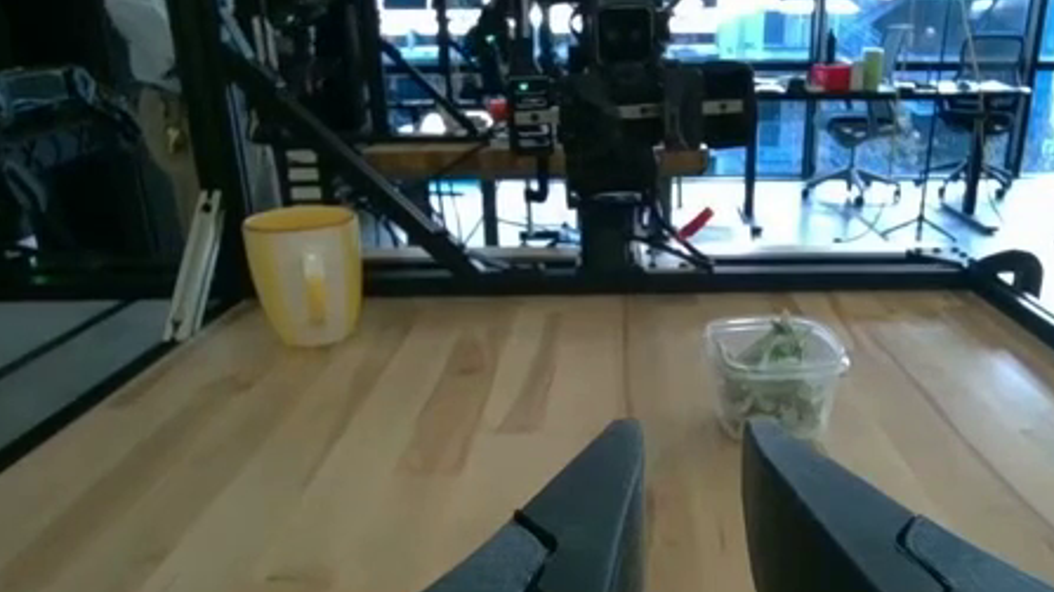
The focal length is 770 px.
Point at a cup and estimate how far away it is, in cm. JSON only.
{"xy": [302, 237], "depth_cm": 58.4}
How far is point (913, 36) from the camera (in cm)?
416.4
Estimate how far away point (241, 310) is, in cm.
72.4
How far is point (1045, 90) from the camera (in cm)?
417.7
